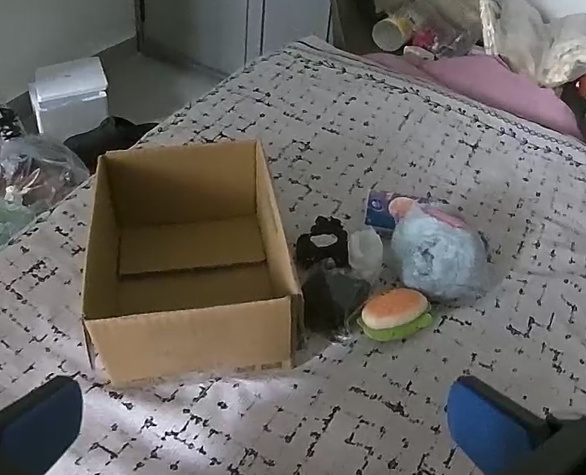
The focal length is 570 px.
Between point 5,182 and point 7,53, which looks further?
point 7,53

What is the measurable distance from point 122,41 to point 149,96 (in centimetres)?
28.8

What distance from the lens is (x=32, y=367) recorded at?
1.439 ft

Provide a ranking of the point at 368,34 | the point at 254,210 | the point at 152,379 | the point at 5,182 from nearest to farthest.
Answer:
the point at 152,379
the point at 254,210
the point at 368,34
the point at 5,182

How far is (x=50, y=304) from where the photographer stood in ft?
1.582

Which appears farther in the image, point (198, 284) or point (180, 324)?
point (198, 284)

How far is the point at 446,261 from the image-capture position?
0.486 m

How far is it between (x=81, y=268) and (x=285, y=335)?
0.767ft

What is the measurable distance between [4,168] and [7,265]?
2.776ft

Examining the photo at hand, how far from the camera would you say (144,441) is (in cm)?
40.0

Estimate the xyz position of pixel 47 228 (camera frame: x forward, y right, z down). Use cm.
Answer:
(54.7, -25.5, -1.0)

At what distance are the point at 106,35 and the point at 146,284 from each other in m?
1.441

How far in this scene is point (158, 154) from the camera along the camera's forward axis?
51.4 centimetres

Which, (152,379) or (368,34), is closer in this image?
(152,379)

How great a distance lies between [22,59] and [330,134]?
1156 mm

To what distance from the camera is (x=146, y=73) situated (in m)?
1.732

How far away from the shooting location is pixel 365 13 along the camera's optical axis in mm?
968

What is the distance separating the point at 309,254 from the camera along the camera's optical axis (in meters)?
0.538

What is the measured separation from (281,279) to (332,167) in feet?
0.782

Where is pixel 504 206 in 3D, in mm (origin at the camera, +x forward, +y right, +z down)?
(627, 248, -36)

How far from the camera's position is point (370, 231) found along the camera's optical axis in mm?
525

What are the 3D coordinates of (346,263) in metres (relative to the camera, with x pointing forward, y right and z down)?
(0.534, 0.051, 0.025)

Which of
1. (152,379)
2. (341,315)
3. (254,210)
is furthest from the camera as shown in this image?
(254,210)
